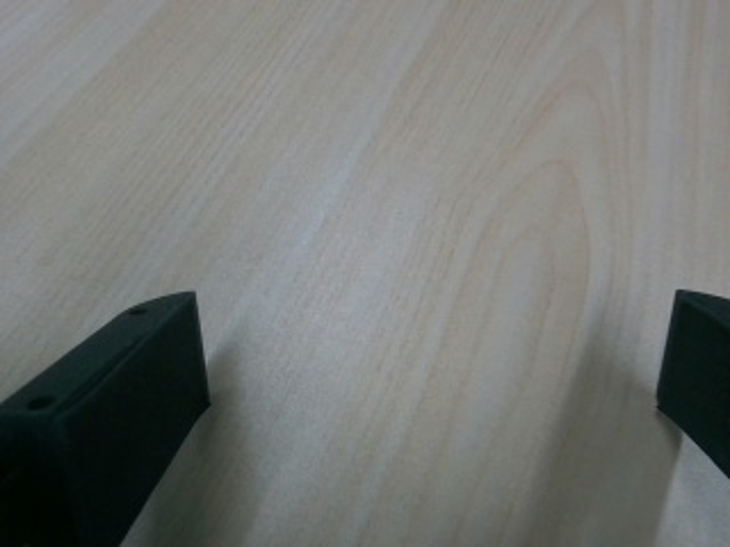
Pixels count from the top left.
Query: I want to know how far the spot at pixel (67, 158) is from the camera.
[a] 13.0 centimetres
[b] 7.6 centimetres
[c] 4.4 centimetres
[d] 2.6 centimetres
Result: a
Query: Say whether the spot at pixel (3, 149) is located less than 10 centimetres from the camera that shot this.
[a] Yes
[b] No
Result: b
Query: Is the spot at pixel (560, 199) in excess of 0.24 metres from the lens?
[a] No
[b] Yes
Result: a
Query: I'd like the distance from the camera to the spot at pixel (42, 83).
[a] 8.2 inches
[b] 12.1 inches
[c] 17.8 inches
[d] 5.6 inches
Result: d
